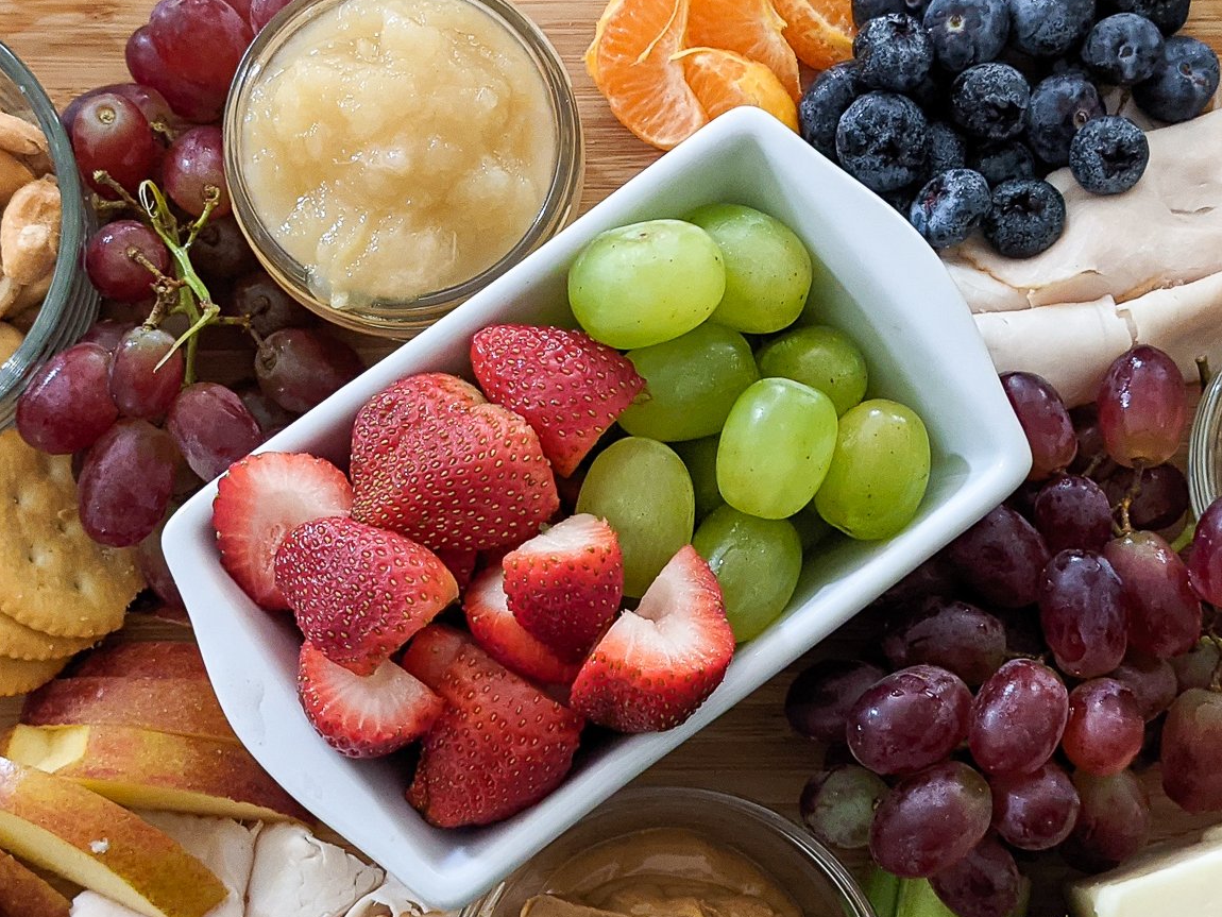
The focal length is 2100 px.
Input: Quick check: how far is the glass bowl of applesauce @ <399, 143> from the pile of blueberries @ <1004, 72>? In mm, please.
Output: 145mm.
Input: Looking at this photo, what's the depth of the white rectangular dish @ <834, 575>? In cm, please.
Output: 43.8cm.
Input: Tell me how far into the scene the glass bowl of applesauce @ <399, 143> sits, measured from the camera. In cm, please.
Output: 45.5cm.
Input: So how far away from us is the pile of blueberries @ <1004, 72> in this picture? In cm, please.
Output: 49.3cm.
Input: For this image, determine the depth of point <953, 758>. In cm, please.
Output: 47.4cm.
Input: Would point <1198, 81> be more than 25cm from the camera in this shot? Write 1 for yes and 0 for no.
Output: 1
